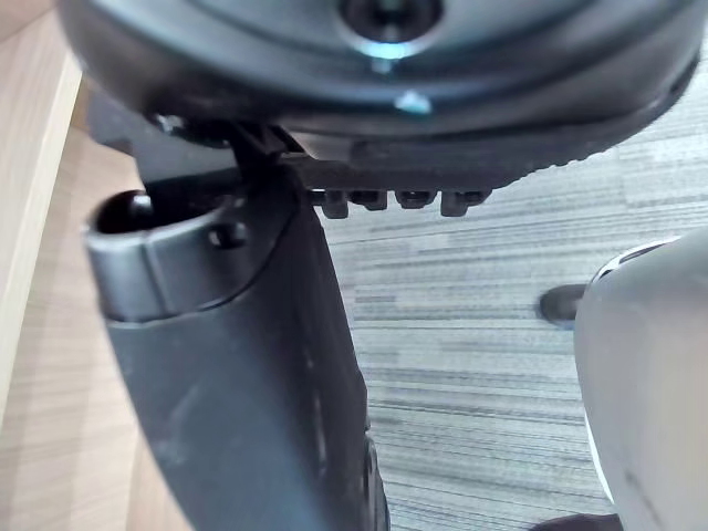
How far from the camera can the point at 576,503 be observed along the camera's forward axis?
0.49 meters

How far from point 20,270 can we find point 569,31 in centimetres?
45.8

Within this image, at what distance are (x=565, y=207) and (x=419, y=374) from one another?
1.251ft

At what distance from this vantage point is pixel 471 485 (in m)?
0.55

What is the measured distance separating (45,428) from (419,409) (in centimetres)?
65.4

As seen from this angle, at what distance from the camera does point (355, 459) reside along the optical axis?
73mm

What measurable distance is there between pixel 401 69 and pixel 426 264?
0.61 m

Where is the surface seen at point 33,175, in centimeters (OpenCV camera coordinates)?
(-33.5, -9.8, 33.7)

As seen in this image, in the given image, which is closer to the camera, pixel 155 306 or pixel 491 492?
pixel 155 306

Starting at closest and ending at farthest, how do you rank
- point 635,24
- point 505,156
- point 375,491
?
point 635,24 → point 505,156 → point 375,491

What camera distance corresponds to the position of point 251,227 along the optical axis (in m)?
0.05

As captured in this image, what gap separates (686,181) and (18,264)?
2.815 ft

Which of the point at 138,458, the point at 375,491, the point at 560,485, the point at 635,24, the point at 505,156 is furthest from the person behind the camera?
the point at 138,458

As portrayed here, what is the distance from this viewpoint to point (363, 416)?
8.6 centimetres

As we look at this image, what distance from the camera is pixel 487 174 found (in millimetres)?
75

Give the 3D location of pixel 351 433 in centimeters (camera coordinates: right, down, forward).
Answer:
(-0.2, 3.5, 7.3)

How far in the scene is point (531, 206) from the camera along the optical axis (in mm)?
582

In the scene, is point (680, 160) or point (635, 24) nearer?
point (635, 24)

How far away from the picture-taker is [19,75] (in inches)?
15.60

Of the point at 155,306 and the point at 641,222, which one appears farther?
the point at 641,222

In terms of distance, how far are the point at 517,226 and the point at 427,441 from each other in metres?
0.41

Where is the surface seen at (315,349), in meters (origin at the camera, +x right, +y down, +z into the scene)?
(-0.008, 0.015, 0.062)

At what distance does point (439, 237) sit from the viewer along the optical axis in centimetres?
63.9
